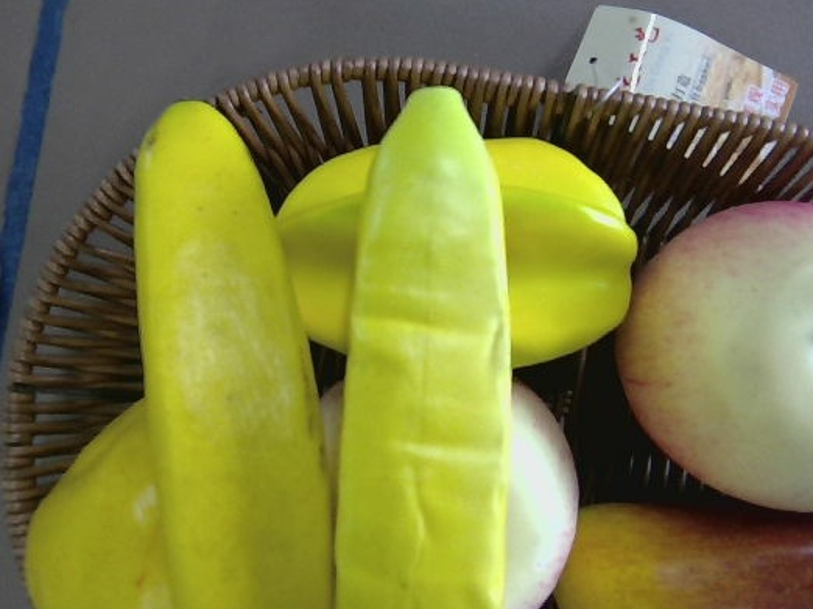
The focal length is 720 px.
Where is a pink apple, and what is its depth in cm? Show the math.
Position in the image: (745, 337)
Opposite edges: (744, 204), (744, 499)
Apparent size = 499 − 204 = 295 px
True size ≈ 7.6 cm
Depth = focal length × true size / apparent size = 720 × 7.6 / 295 = 18.5 cm
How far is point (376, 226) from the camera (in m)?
0.140
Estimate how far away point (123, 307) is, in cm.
23.3
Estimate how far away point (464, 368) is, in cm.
13.4
